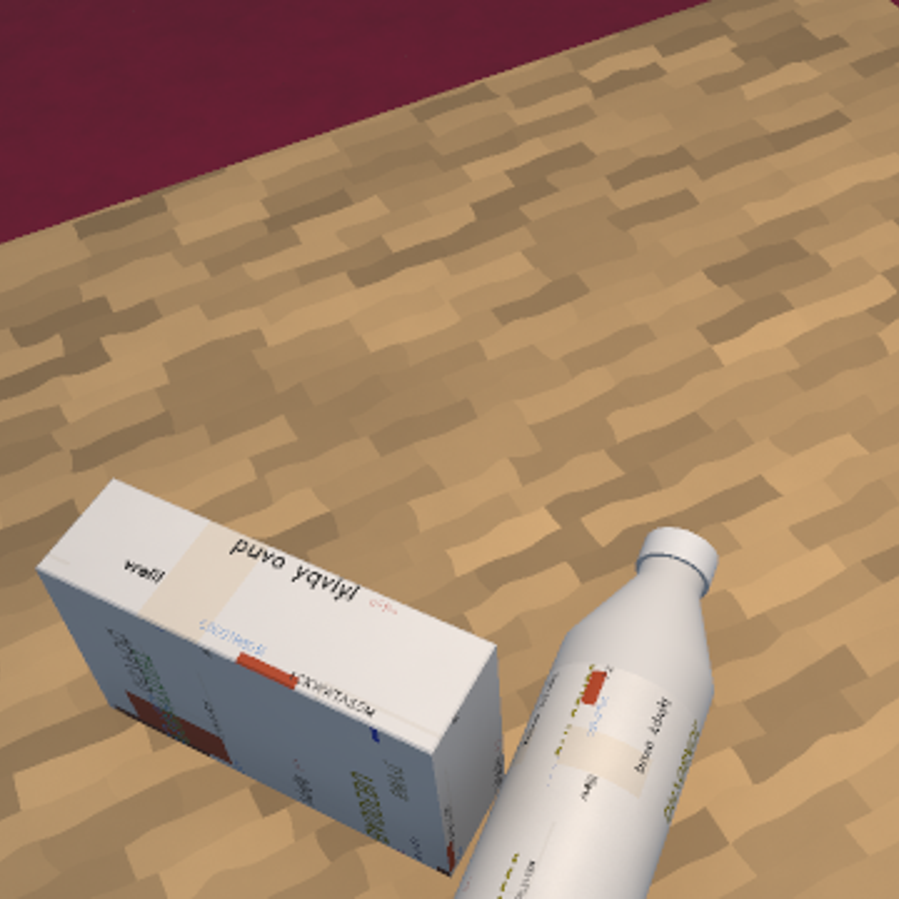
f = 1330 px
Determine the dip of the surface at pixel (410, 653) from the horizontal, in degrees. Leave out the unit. 0
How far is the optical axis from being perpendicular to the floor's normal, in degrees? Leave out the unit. 51
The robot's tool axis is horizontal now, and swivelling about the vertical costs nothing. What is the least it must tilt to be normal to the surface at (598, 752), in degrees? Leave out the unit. 87
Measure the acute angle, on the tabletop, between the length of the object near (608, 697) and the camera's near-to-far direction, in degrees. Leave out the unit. 27
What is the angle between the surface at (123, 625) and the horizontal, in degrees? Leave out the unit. 90
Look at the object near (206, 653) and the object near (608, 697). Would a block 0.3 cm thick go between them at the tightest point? yes
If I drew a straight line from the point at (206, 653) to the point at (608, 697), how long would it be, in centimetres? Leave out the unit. 13.6
